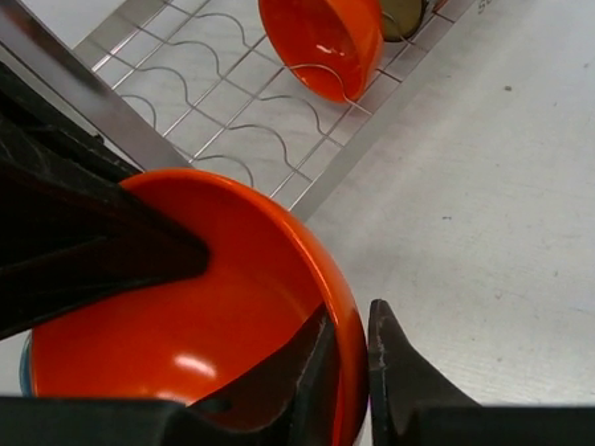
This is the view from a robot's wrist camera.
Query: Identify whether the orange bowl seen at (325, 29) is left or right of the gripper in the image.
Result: left
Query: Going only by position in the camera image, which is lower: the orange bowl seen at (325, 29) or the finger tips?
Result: the finger tips
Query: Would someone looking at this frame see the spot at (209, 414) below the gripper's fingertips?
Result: yes
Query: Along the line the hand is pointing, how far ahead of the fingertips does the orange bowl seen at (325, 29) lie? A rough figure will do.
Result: around 13 in
